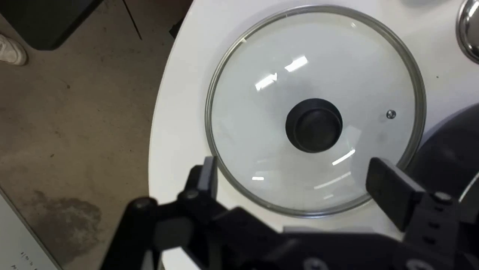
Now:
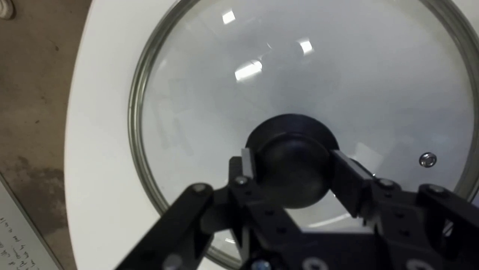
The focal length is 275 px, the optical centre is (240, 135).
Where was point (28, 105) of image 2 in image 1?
[42, 141]
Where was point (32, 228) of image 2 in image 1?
[51, 259]
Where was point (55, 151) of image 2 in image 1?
[70, 181]
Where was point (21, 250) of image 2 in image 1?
out of view
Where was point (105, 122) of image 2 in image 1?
[177, 124]
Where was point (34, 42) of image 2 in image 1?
[47, 83]
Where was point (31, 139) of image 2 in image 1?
[47, 172]
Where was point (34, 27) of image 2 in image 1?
[46, 70]
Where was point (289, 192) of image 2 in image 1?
[307, 142]
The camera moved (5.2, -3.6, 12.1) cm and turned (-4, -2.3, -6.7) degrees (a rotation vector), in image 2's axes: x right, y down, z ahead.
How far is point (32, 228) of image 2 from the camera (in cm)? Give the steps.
Same point in image 1: (51, 259)
Lens distortion: small
With the camera's turn undone = (51, 259) rotated by (4, 2.3, 6.7) degrees = (60, 213)
Shift in x = 60 - 32 = 28 px
Pixels from centre = 60 - 240 = -180 px
Depth = (focal length * move right - pixels from centre * move ahead) / shift = (275 * 5.2 - (-180) * 12.1) / 28 = (1430 - (-2178)) / 28 = 3608 / 28 = 128.9 cm
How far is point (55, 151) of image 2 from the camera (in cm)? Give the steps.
Same point in image 1: (70, 181)
Lens distortion: small
With the camera's turn undone = (70, 181) rotated by (4, 2.3, 6.7) degrees = (83, 142)
Shift in x = 83 - 55 = 28 px
Pixels from centre = 83 - 240 = -157 px
Depth = (focal length * move right - pixels from centre * move ahead) / shift = (275 * 5.2 - (-157) * 12.1) / 28 = (1430 - (-1899.7)) / 28 = 3329.7 / 28 = 118.9 cm
